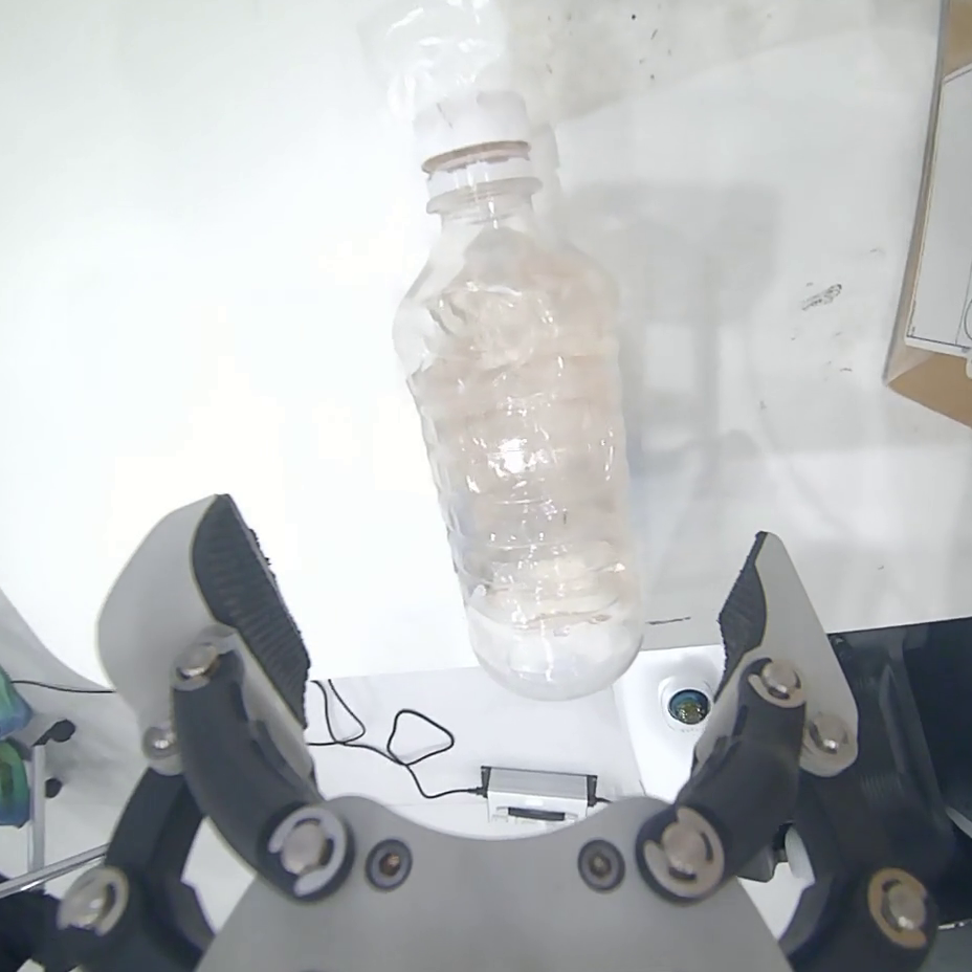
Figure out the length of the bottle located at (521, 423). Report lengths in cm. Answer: 17.4 cm
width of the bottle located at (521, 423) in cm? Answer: 6.1 cm
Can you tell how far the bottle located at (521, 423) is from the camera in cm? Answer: 14.2 cm
